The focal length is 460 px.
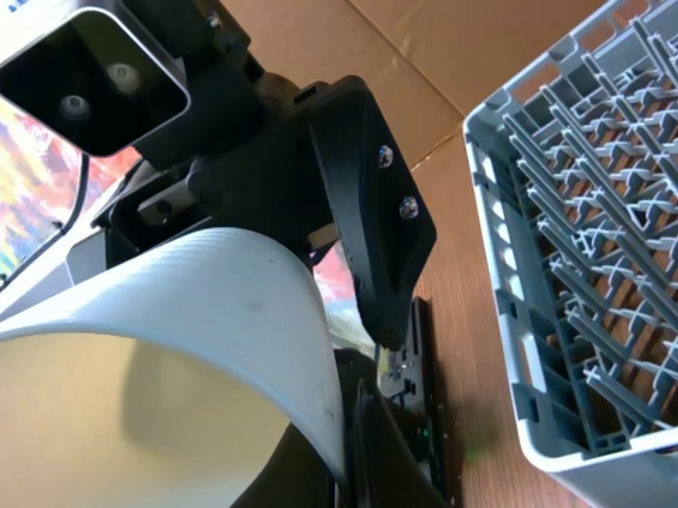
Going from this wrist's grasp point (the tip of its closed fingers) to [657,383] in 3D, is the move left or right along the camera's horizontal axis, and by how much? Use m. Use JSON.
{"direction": "right", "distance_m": 0.247}

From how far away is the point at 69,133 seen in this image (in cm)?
14.5

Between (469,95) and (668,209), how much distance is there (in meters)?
0.429

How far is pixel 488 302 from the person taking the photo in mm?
548

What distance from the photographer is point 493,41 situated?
0.723 m

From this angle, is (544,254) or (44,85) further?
(544,254)

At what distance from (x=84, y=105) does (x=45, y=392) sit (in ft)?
0.285

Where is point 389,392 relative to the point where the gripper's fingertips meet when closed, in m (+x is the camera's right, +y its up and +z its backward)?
(0.060, -0.130, -0.448)

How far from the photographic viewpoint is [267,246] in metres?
0.132

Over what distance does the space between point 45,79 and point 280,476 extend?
13.2cm

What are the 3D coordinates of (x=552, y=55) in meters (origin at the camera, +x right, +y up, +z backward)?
(0.264, 0.245, -0.561)

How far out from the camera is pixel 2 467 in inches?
3.79

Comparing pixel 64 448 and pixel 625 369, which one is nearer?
pixel 64 448

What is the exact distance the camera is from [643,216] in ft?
1.475

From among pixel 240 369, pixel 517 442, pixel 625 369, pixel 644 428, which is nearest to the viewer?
pixel 240 369

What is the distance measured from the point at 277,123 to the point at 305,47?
0.703m

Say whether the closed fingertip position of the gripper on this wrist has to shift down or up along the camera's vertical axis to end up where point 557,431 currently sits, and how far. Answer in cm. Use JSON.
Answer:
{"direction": "down", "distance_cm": 10.0}

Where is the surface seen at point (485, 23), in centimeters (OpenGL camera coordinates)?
(22.9, 36.2, -71.2)

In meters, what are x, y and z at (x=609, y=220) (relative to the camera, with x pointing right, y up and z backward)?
(0.275, 0.034, -0.464)

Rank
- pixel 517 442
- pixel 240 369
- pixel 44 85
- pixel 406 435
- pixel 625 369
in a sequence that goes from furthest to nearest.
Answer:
pixel 406 435 > pixel 517 442 > pixel 625 369 > pixel 44 85 > pixel 240 369

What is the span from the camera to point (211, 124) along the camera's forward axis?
16.8cm

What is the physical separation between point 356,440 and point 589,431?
383 millimetres

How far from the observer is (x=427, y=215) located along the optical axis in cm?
16.7

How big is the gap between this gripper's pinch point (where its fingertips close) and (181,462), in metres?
0.055

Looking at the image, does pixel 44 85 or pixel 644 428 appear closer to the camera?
pixel 44 85

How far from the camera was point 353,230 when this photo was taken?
12.4 cm

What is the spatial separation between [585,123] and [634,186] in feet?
0.437
